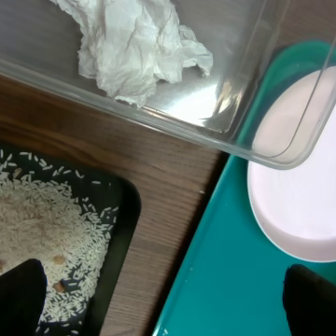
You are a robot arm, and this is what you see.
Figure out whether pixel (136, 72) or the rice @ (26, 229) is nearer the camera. pixel (136, 72)
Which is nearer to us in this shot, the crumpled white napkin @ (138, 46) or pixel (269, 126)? the crumpled white napkin @ (138, 46)
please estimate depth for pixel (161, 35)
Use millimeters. 209 mm
